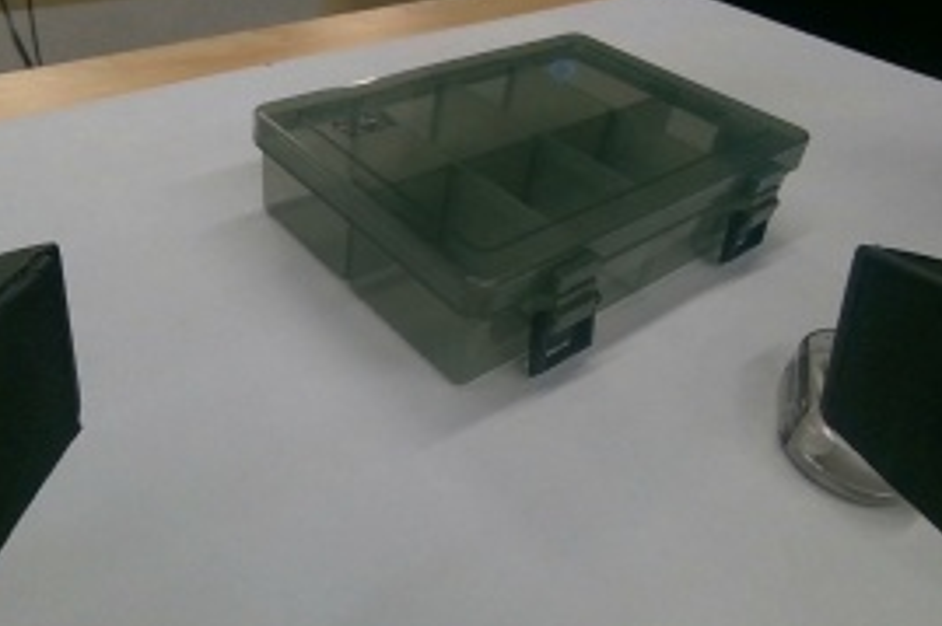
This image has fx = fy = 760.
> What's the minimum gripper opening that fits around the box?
About 20.7 centimeters
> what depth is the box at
About 28.6 centimeters
